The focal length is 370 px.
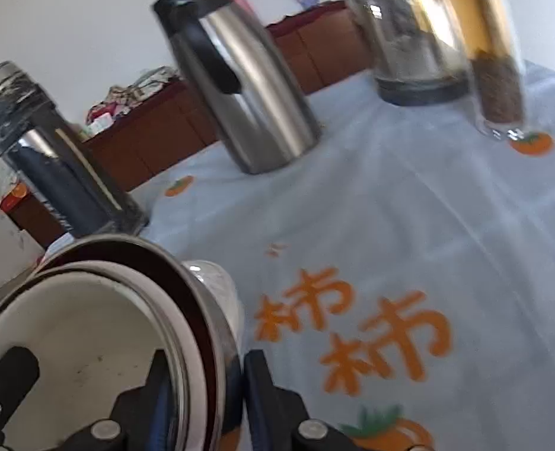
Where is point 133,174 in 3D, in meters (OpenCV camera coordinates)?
(-0.907, -0.341, 2.181)

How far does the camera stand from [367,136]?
0.418 m

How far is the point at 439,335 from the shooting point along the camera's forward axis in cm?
20.0

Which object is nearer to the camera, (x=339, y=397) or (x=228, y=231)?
(x=339, y=397)

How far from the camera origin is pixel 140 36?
6.761 ft

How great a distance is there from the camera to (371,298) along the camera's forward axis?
0.805ft

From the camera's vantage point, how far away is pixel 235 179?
19.18 inches

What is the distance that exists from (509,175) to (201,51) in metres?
0.304

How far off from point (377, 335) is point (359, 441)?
2.76 inches

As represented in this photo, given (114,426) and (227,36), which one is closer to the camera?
(114,426)

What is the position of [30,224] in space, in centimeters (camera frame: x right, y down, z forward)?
(-180.4, -5.2, 224.3)

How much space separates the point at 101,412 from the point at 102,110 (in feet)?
8.040

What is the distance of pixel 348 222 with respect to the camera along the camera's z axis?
31.7 cm

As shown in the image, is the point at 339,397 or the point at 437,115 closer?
the point at 339,397

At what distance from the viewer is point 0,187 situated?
7.991ft

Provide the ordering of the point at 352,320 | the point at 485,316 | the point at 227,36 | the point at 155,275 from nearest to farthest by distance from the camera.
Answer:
the point at 155,275 → the point at 485,316 → the point at 352,320 → the point at 227,36

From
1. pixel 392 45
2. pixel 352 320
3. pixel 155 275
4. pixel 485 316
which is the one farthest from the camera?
pixel 392 45

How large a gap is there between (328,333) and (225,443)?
159mm

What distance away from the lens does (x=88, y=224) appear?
459mm

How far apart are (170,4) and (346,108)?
0.278m

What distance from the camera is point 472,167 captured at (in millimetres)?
297

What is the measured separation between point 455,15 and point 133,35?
2.343 metres

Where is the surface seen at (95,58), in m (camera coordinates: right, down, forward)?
(-1.174, -1.194, 2.083)
